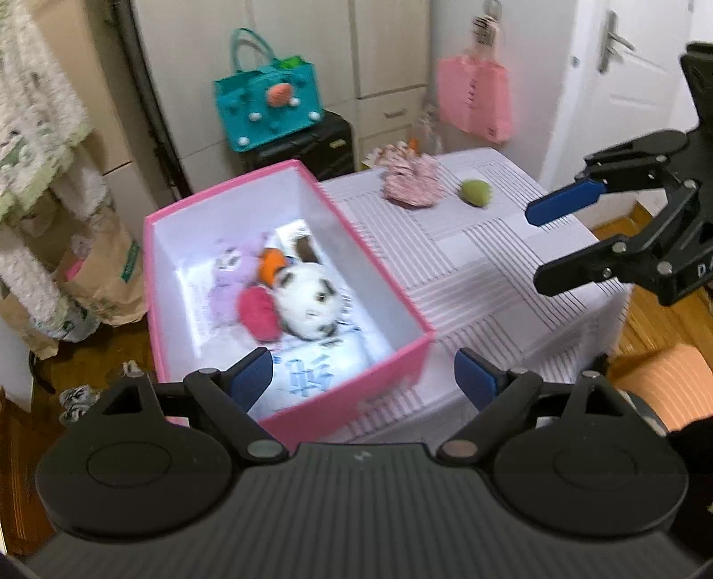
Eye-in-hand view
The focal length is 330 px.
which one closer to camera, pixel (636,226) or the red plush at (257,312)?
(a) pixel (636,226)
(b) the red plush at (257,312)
b
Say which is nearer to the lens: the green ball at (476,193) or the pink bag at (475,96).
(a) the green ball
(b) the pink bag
a
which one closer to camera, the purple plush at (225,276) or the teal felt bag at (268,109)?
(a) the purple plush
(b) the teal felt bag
a
